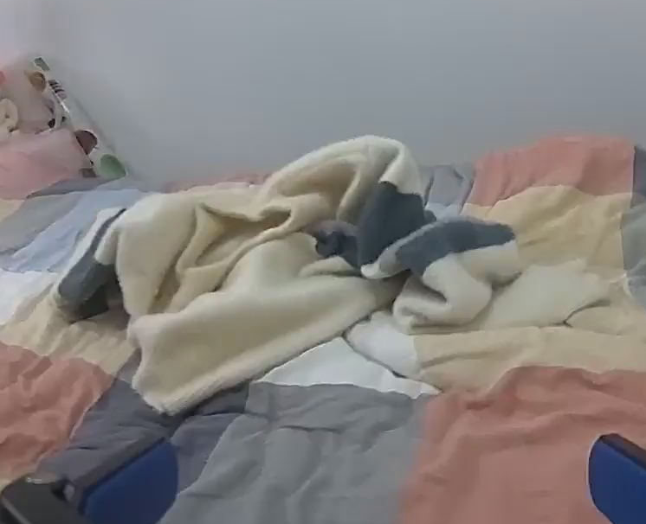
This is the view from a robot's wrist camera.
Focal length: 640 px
the spot at 222,289 camera range (metres): 0.619
the spot at 360,319 camera range (metres): 0.607
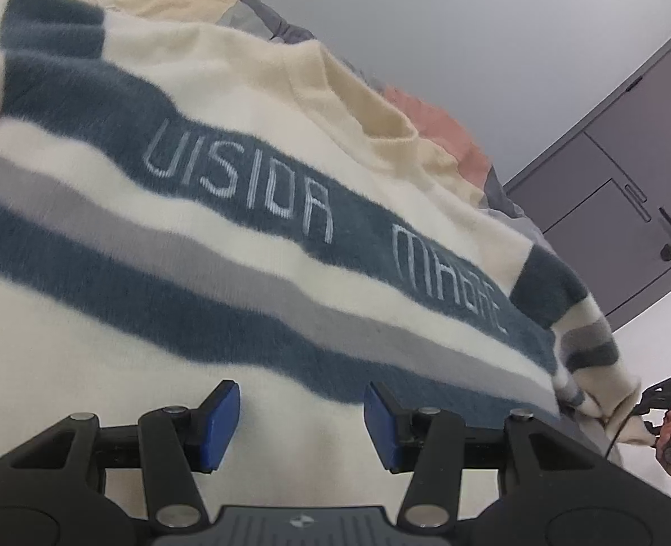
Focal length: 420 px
the spot at 477,305 camera range (metres): 0.331
the spot at 357,43 camera range (metres): 1.450
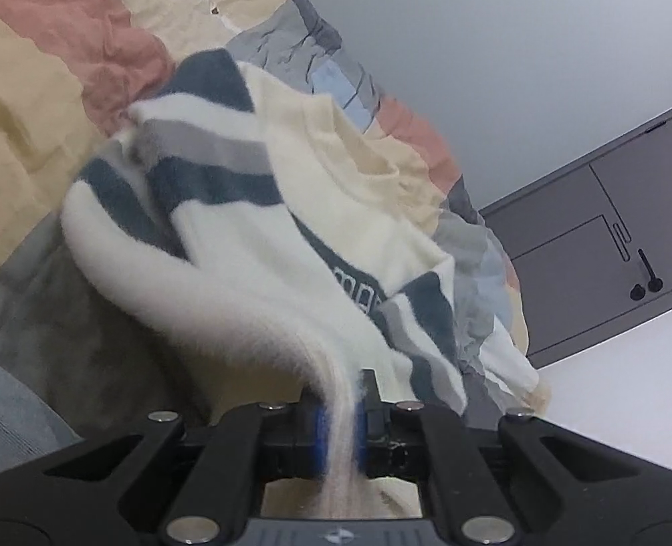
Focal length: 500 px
the spot at 523,441 camera range (metres): 0.085
the spot at 317,460 camera range (metres): 0.098
